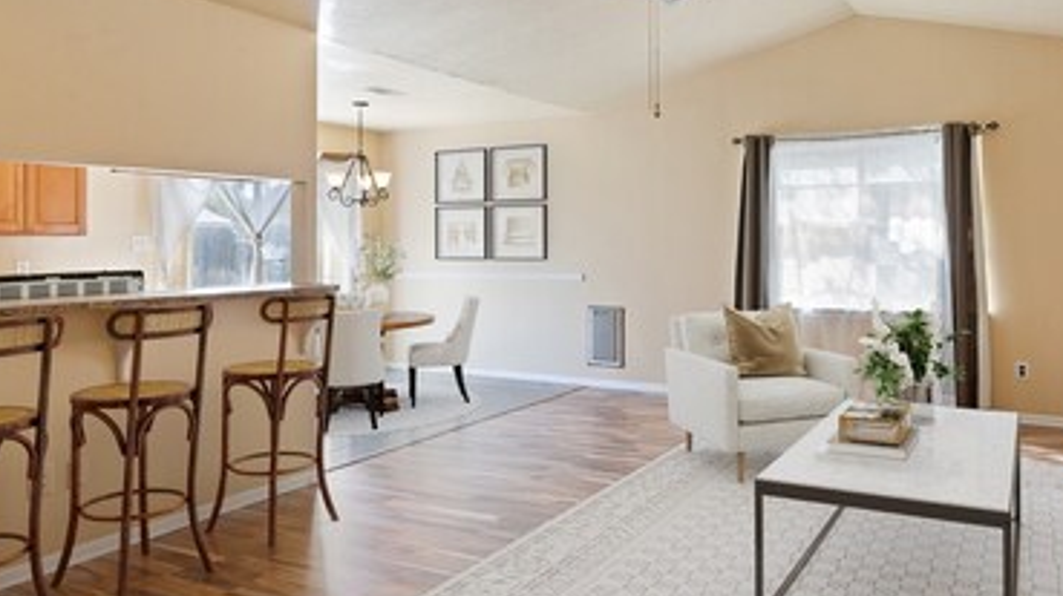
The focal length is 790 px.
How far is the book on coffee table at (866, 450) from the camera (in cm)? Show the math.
Endpoints: (825, 446), (917, 444)
Real size: about 35.7 cm
Apparent size = sqrt((917 - 825)^2 + (446 - 444)^2) = 92 px
Distance from the camera = focal length * real size / apparent size = 790 * 35.7 / 92 = 306.6 cm
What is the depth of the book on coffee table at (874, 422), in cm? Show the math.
Endpoints: (836, 423), (912, 426)
Real size: about 30.3 cm
Apparent size = sqrt((912 - 836)^2 + (426 - 423)^2) = 76 px
Distance from the camera = focal length * real size / apparent size = 790 * 30.3 / 76 = 315.0 cm
